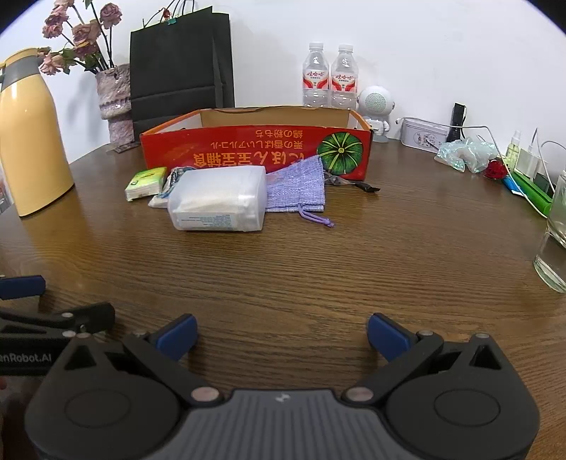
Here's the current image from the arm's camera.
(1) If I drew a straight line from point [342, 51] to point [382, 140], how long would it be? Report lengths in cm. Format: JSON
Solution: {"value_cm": 22.9}
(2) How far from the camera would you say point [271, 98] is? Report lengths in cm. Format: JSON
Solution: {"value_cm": 57.8}
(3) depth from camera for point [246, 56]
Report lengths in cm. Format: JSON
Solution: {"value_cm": 51.3}
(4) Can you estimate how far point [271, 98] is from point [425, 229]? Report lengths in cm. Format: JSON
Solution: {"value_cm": 52.7}
